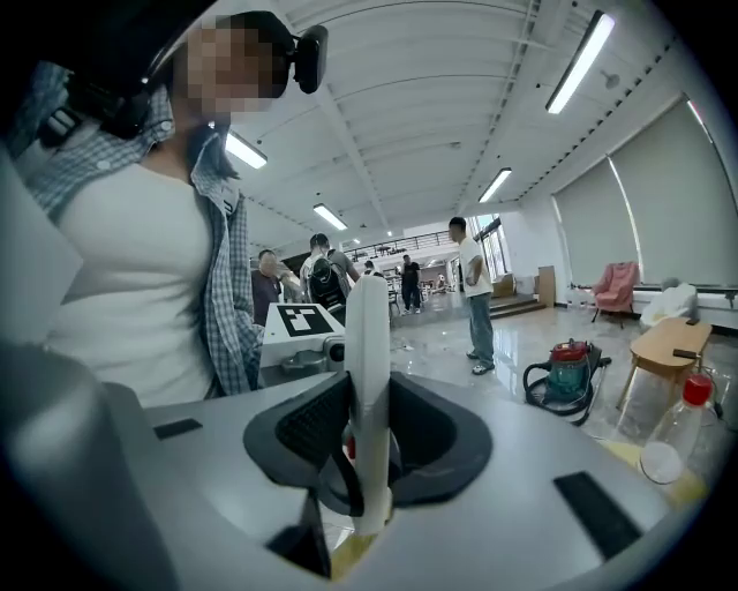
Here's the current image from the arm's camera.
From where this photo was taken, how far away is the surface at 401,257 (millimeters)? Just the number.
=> 4814
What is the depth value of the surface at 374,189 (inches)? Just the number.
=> 110
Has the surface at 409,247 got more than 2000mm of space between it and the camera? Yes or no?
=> Yes
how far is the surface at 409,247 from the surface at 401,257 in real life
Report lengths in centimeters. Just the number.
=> 40
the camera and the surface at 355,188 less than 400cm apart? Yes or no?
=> Yes
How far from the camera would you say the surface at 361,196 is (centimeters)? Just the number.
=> 318
